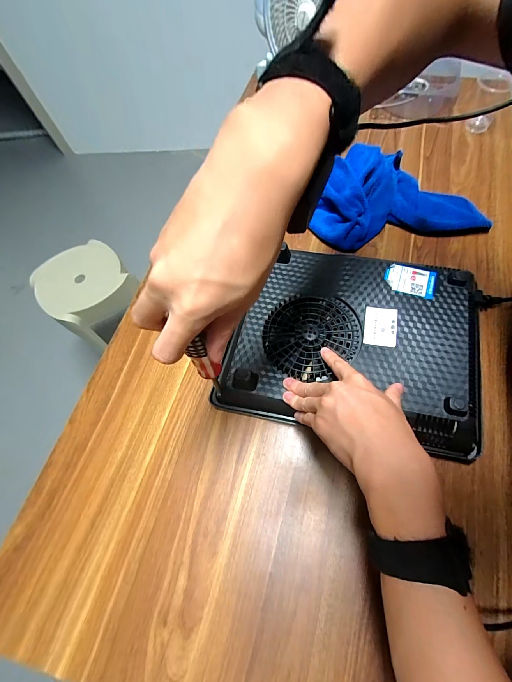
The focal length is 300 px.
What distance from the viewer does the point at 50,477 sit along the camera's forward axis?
392 mm

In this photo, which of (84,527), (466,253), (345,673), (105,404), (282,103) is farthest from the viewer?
(466,253)

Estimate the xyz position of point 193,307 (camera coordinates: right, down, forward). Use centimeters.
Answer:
(-3.5, -1.8, 18.6)

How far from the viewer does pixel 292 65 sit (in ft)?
0.603

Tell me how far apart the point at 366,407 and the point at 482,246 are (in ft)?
1.391

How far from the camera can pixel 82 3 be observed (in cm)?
120.4

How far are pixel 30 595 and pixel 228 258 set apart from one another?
0.427m

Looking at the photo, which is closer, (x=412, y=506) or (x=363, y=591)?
(x=412, y=506)

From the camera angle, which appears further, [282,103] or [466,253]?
[466,253]

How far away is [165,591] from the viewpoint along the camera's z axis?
1.012 ft

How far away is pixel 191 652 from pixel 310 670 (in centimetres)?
12.2

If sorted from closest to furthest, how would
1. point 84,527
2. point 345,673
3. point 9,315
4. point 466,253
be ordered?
1. point 345,673
2. point 84,527
3. point 466,253
4. point 9,315

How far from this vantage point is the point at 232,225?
0.584 ft

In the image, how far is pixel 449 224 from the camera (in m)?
0.489

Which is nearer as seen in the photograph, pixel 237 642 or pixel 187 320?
pixel 187 320

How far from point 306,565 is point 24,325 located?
2059 millimetres

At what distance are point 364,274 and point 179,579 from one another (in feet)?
1.447

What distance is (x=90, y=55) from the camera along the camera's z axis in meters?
1.420

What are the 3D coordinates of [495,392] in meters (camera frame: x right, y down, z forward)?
(0.325, 0.070, 0.360)

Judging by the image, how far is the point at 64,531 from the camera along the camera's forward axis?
0.354m

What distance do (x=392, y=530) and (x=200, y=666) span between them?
0.260m

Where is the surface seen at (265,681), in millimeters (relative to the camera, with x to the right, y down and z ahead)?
(11, 334, 256)

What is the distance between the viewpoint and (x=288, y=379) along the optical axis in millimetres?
362
